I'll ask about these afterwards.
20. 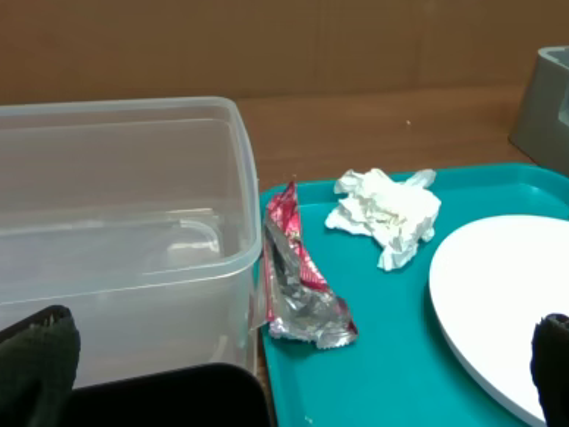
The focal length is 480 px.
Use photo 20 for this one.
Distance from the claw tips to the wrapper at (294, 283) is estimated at twenty-one centimetres.
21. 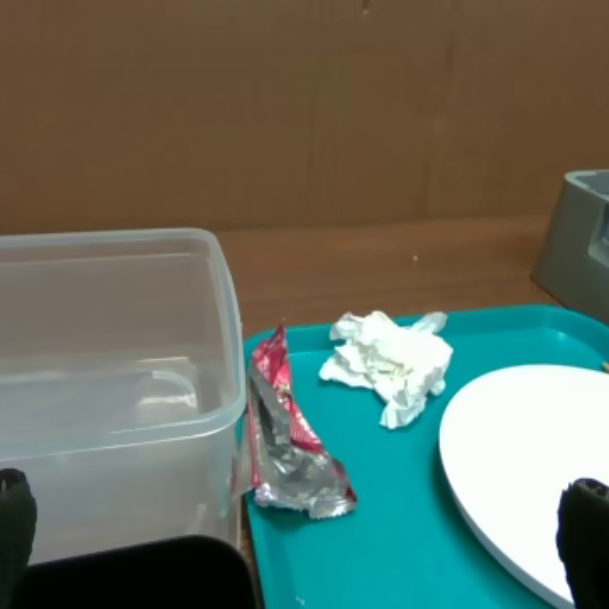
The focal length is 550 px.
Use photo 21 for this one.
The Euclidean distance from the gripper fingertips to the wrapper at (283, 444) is twenty-one centimetres.
